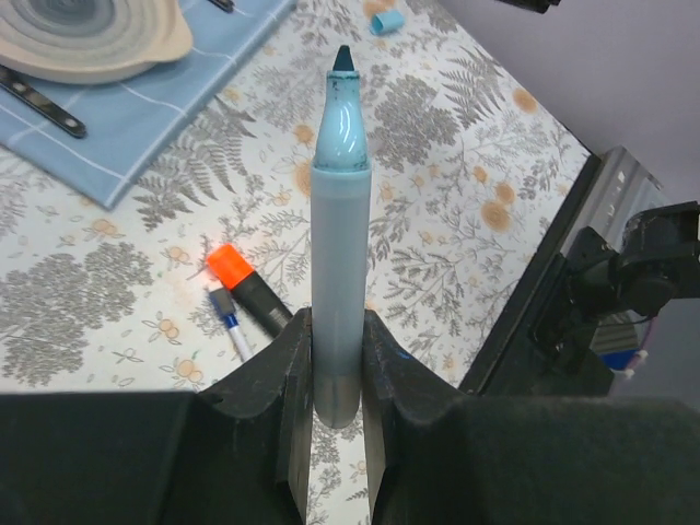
From the camera's perspective, is 'to the left of the small blue cap at (387, 22)' a wrong description of where the bright orange cap at (226, 263) is?
[a] yes [b] no

b

After the wrist spins the camera half a turn around its viewing axis, where would the bright orange cap at (226, 263) be relative to the small blue cap at (387, 22): right or left?
[a] right [b] left

a

If this scene were split into depth-ordered layers for compositing, would the layer for the small blue cap at (387, 22) sit below the layer for the bright orange cap at (226, 263)?
[a] yes [b] no

a

